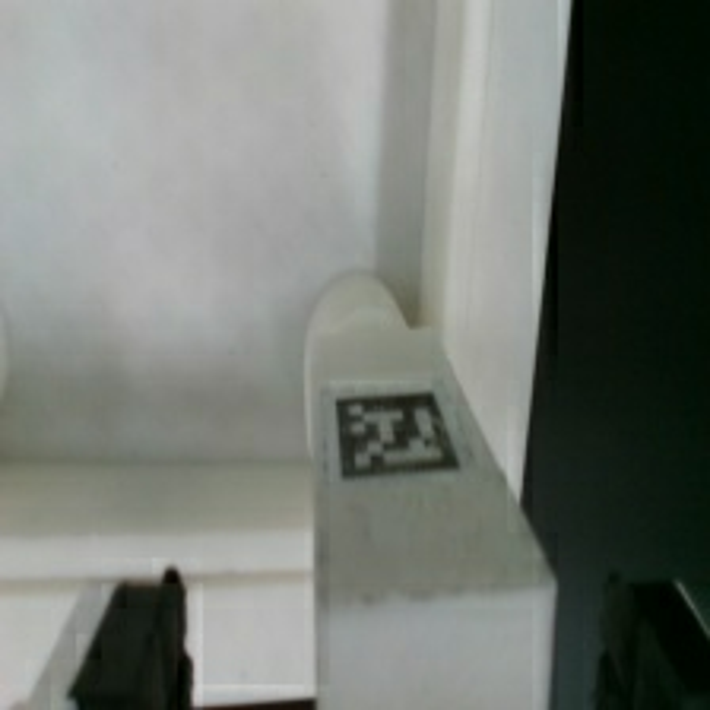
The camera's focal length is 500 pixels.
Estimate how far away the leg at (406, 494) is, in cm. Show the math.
Real size ≈ 3.0 cm
Edge pixels: (315, 498), (508, 490)
Size in the image = √((508 - 315)² + (498 - 490)²) = 193 px
Depth = focal length × real size / size in the image = 500 × 3.0 / 193 = 7.8 cm
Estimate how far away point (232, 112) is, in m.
0.139
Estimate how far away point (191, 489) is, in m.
0.144
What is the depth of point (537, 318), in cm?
13.5
